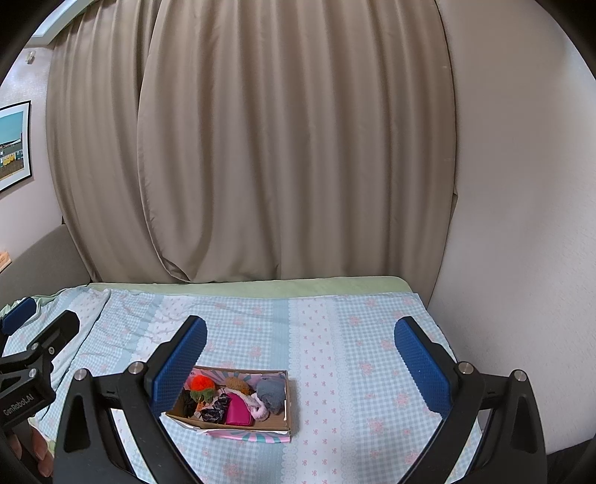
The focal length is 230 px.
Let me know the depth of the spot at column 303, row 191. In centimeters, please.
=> 88.0 centimetres
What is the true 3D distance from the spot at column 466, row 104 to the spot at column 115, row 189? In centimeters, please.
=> 147.4 centimetres
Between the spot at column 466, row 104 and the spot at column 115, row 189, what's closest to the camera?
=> The spot at column 466, row 104
